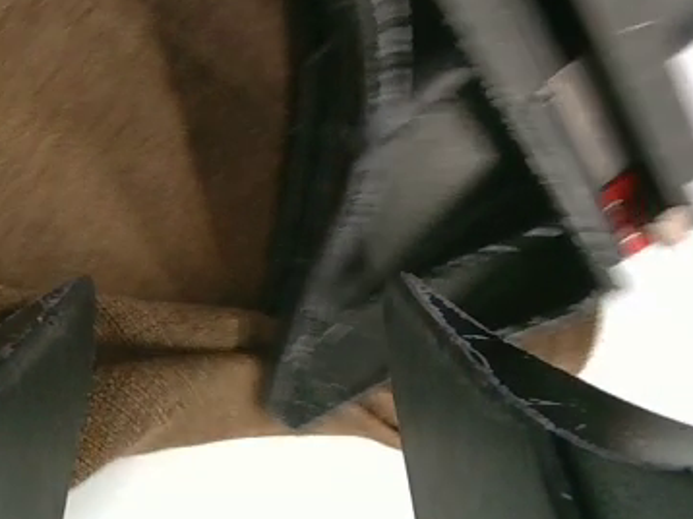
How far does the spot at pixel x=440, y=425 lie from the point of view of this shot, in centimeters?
Around 11.3 cm.
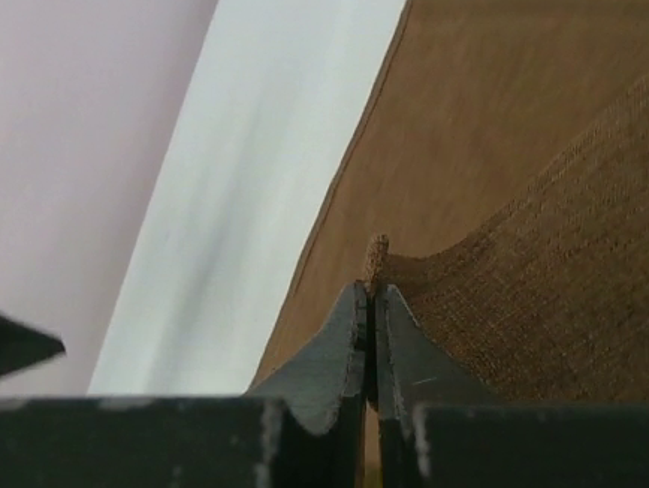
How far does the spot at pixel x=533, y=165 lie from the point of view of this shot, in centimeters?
Around 27.1 cm.
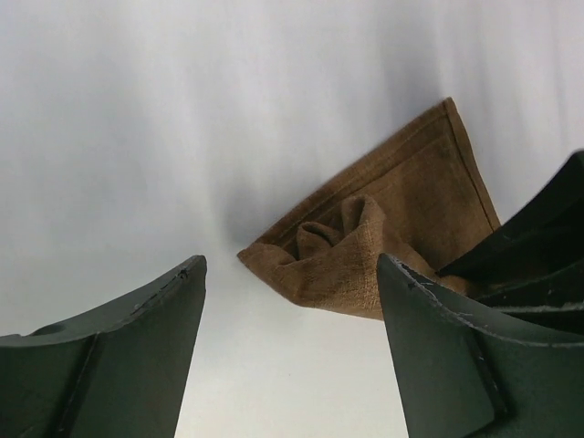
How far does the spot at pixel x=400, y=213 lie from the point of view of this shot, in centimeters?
Around 23.5 cm.
